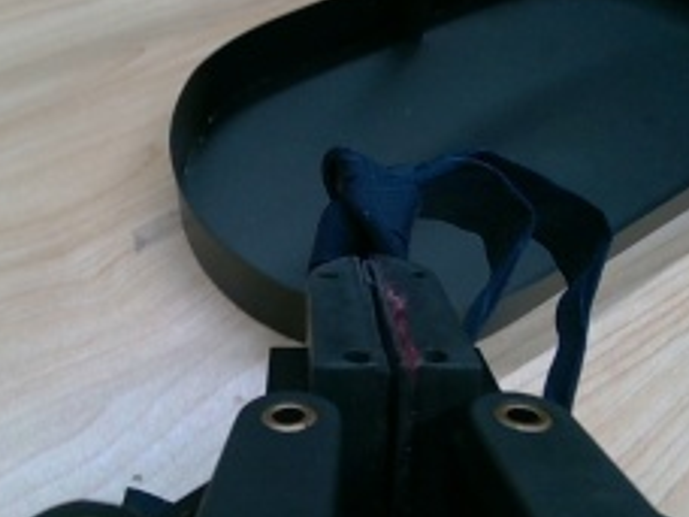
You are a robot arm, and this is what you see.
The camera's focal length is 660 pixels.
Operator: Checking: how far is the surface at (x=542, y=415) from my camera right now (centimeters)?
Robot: 7.3
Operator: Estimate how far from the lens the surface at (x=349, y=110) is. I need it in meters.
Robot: 0.285
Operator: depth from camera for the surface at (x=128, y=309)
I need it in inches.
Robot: 8.7
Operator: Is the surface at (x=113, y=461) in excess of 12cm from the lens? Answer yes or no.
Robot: Yes
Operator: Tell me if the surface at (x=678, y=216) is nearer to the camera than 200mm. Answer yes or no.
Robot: No
